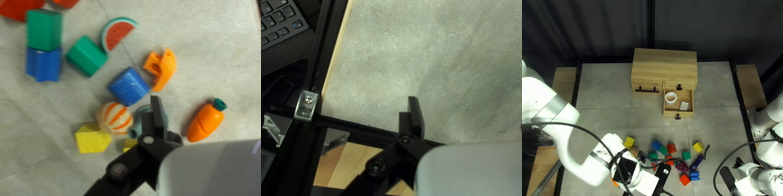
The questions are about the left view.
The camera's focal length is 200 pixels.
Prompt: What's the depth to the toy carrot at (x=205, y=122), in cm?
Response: Approx. 27.8 centimetres

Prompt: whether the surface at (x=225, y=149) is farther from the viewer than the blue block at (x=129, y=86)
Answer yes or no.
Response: No

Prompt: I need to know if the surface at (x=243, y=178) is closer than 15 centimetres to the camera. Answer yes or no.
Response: Yes

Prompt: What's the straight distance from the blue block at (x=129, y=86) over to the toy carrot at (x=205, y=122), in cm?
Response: Approx. 12.3 centimetres

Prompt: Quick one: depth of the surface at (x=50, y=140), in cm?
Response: Approx. 34.8 centimetres

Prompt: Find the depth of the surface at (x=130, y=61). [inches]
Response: Approx. 10.8 inches

